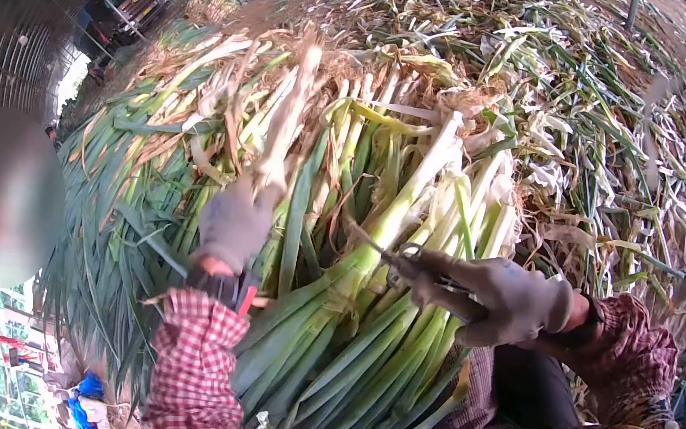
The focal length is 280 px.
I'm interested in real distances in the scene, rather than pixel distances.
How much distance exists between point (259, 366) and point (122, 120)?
588 mm

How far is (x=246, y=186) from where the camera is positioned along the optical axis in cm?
32.3

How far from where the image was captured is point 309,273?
1.427 feet

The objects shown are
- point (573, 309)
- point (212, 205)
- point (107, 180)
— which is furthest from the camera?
point (107, 180)

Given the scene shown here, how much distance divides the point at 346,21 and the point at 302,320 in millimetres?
1643

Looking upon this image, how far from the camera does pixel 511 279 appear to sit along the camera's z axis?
219 millimetres

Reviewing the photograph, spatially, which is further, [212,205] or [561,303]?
[212,205]

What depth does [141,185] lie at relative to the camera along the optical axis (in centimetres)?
44.7

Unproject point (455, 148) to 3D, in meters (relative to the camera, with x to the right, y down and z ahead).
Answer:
(0.210, -0.120, 0.469)

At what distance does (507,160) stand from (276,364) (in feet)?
1.698

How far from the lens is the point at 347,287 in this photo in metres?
0.359

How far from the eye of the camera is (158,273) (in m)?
0.405

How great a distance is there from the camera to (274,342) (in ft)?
1.069

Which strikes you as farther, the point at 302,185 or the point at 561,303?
the point at 302,185

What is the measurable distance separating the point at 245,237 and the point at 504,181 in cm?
40.7

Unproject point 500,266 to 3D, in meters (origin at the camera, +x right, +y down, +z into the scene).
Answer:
(0.153, 0.052, 0.233)

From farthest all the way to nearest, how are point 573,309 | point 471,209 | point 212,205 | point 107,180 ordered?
point 107,180
point 471,209
point 212,205
point 573,309

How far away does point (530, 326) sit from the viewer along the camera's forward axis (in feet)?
0.626

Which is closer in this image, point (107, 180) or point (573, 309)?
point (573, 309)

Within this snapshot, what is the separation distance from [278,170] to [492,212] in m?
0.341

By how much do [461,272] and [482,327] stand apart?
2.35 inches

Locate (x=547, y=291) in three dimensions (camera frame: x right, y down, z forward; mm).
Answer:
(190, 73, 195)

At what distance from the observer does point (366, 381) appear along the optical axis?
336 mm
